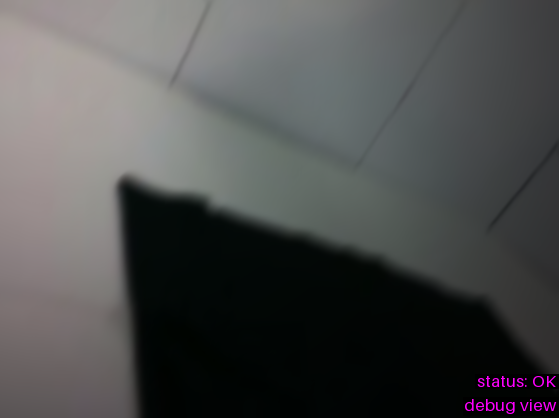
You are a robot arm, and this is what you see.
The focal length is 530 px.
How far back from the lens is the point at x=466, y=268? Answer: 84.4 cm.
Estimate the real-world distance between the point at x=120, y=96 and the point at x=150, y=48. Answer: 16.9 cm.
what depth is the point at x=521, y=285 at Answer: 94.1 cm.
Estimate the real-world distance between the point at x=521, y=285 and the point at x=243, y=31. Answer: 64.4 cm.
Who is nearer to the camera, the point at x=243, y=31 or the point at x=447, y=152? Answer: The point at x=243, y=31.
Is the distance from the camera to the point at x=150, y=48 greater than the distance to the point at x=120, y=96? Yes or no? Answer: Yes.
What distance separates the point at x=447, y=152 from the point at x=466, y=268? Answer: 31.2 cm.
